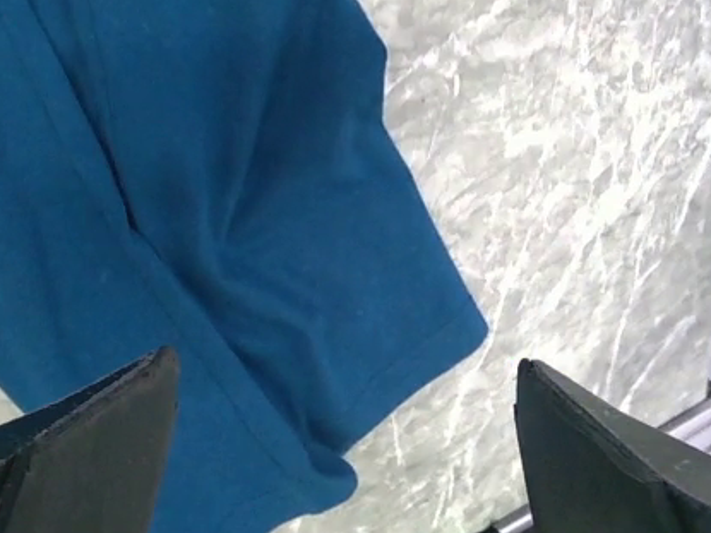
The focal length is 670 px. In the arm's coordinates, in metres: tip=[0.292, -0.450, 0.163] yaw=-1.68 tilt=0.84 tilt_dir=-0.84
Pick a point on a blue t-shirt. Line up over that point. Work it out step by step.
Blue t-shirt: at (83, 134)
Spot straight below the gripper: (149, 254)
Gap right in the picture ≈ -0.018 m
Gap up in the picture ≈ 0.045 m
Picture right, in the arm's axes = (cos(yaw), sin(yaw)) = (cos(-1.68), sin(-1.68)) = (-0.109, -0.994)
Picture up, in the arm's axes = (-sin(yaw), cos(yaw)) = (0.994, -0.109)
Move = gap right × picture right + gap up × picture up = -0.018 × (-0.109, -0.994) + 0.045 × (0.994, -0.109) = (0.047, 0.013) m
Target = tip + move = (0.292, -0.450) + (0.047, 0.013) = (0.339, -0.437) m
Length of the move = √(0.047² + 0.013²) = 0.049 m
Lined up to begin with (within 0.02 m)? 0.049 ≥ 0.02, so no
